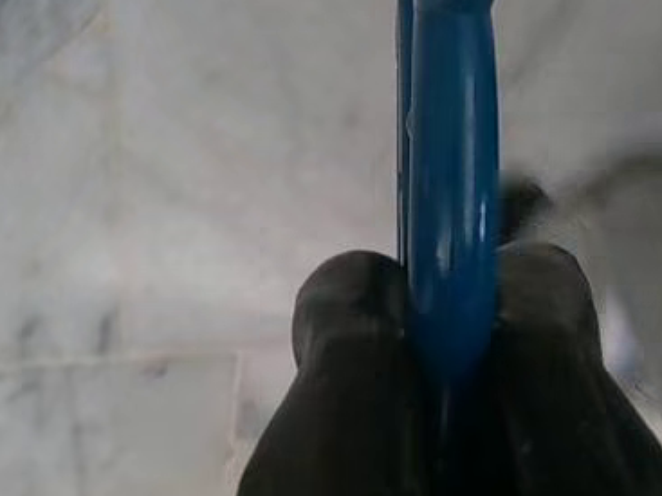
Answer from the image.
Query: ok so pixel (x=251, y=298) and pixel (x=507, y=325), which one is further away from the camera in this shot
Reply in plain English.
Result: I think pixel (x=251, y=298).
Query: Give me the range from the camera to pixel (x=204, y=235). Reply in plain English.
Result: Estimated at 66 cm.
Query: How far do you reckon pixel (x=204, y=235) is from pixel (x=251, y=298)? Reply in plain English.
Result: That's roughly 7 cm.
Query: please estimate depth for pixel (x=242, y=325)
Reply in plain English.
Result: Around 67 cm.
